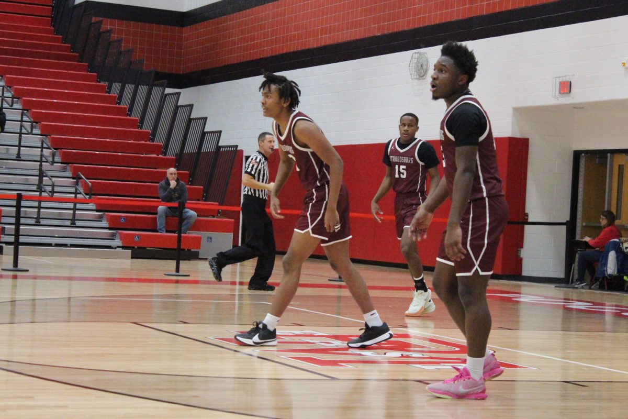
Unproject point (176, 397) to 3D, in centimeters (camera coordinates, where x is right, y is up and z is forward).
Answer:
(-63, -85, 754)

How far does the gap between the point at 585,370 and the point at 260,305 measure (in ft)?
20.0

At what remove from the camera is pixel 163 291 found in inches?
705

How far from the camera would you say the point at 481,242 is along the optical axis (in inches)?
320

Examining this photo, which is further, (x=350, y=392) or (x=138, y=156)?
(x=138, y=156)

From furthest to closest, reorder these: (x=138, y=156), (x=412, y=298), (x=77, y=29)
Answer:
(x=77, y=29) > (x=138, y=156) > (x=412, y=298)

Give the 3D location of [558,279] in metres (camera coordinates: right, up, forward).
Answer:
(4.06, -1.16, 27.55)

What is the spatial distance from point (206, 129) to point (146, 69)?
6.96ft

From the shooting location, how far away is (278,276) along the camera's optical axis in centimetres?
2420

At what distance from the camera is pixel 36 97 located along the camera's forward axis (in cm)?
3560

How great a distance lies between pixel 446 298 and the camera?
8.64 metres

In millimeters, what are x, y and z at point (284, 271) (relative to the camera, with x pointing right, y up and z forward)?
(-192, -407, 10972)

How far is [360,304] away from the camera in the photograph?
37.0 ft

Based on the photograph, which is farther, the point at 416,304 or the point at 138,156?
the point at 138,156

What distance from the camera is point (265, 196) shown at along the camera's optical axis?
18.7 meters

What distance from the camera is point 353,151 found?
1283 inches

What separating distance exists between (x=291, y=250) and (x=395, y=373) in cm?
179

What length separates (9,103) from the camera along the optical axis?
34659 millimetres

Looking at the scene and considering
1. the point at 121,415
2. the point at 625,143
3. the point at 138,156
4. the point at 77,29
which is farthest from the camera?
the point at 77,29

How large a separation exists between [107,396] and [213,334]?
4444 millimetres

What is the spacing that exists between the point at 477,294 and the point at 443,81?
111cm

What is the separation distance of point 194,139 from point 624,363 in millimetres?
25400

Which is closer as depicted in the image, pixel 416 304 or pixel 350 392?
pixel 350 392
